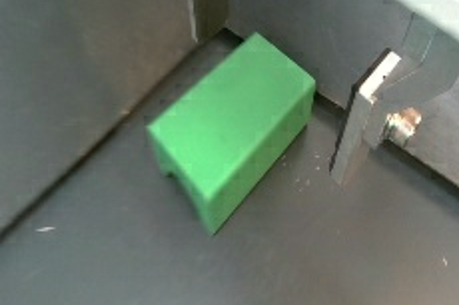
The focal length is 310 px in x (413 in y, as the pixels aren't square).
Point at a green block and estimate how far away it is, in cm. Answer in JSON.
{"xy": [232, 126], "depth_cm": 19.6}
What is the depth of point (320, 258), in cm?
19.5
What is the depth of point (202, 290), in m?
0.184
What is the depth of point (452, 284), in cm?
18.8
